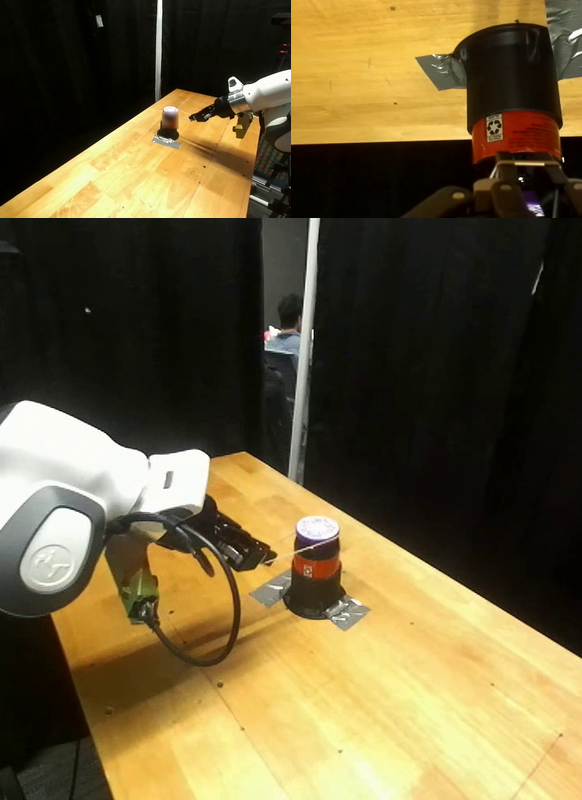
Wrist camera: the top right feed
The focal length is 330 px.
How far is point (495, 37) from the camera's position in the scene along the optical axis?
26.0 cm

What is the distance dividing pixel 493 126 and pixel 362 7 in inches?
5.01

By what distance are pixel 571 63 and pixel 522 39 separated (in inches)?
2.95

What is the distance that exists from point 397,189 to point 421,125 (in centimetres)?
29.3

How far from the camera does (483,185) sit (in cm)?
13.0

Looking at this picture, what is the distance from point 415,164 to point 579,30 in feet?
1.783

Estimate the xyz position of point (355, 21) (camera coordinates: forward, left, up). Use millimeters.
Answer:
(253, 59, 64)

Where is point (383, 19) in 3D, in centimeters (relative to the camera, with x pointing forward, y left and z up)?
(25.1, 3.8, 6.5)

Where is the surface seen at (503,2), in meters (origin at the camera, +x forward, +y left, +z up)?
(0.229, -0.046, 0.073)

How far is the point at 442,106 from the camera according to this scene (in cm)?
41.4

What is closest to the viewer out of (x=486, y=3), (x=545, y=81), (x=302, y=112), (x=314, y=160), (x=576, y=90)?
(x=486, y=3)

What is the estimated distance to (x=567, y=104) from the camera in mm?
402

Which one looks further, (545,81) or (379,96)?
(379,96)

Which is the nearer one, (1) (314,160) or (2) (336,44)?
(2) (336,44)

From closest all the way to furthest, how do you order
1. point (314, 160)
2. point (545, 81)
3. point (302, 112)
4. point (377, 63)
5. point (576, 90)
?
point (545, 81) → point (377, 63) → point (576, 90) → point (302, 112) → point (314, 160)

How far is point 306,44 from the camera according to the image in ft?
0.938

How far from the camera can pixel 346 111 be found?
1.420ft

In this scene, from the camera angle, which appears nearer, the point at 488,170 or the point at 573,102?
the point at 488,170

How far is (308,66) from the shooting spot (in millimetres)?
321

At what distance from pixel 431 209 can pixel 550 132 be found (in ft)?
0.554

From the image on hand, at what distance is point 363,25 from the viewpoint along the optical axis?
0.850ft

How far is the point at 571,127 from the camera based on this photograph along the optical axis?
0.489 meters

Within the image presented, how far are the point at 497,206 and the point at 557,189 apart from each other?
0.134 ft
